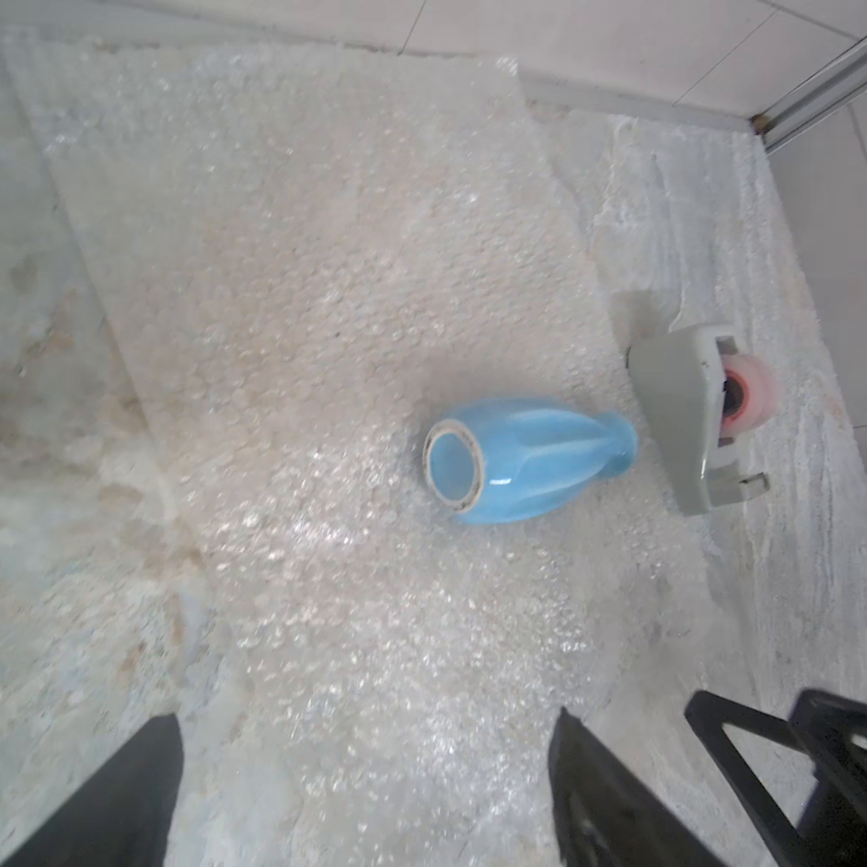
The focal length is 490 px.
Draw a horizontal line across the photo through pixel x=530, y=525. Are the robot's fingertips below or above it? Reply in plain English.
In the photo, the robot's fingertips are below pixel x=530, y=525.
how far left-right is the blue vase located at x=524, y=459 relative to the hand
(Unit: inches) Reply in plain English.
For the fingers to line up with the blue vase located at x=524, y=459, the hand should shift 2.8in right.
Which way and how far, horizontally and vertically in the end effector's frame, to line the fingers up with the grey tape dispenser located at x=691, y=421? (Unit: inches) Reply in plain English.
To line the gripper up with the grey tape dispenser located at x=691, y=421 in its own frame, it should move 8.0in right and 1.6in down.
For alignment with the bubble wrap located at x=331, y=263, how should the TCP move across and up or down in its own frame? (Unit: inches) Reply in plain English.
To line the gripper up with the bubble wrap located at x=331, y=263 in its own frame, it should move 0.8in left and 2.1in up.
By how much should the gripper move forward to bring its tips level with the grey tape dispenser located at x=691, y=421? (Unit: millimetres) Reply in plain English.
Depth-wise, along the approach, the grey tape dispenser located at x=691, y=421 lies in front of the fingers by 221mm.
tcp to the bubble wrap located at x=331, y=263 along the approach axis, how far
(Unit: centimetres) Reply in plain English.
In the pointing direction, the distance still to close between the jaws and the bubble wrap located at x=331, y=263 is 20.1cm.
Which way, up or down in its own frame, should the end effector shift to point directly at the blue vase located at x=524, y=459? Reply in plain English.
To aim directly at the blue vase located at x=524, y=459, the end effector must shift, in its own frame, down.
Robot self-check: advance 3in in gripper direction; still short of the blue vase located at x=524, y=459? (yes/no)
yes
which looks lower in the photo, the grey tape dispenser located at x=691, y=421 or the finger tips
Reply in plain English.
The finger tips are lower in the photo.
